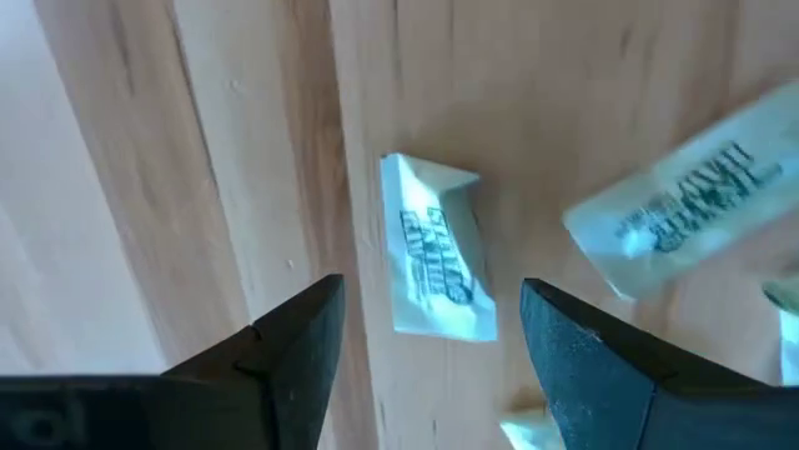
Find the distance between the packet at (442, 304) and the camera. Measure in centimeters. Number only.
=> 12.3
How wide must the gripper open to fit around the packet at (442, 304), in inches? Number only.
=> 1.1
